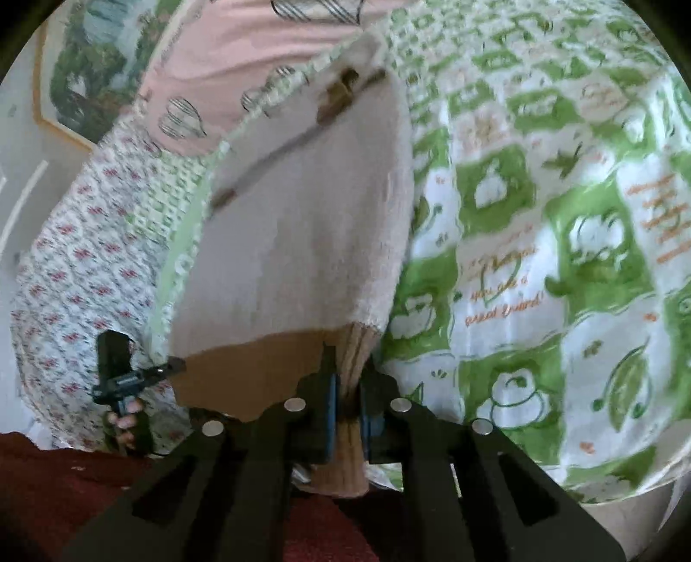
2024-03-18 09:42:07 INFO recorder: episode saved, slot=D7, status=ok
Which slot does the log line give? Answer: Slot D7
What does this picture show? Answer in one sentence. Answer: A knitted garment in beige and brown lies folded on a bed with a green and white patterned cover, seen from above a black gripper.
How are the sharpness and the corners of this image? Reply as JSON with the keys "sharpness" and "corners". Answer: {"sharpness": "somewhat soft", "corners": "darkened"}
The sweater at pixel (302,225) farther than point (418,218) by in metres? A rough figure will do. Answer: 0.11 m
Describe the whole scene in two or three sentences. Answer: A beige and brown knitted garment is laid out on a bed covered in green and white printed fabric, with pink and floral fabrics nearby. Black gripper jaws reach in from the bottom, and at the left a hand is near a second black device. A framed picture is partly visible at the top left.
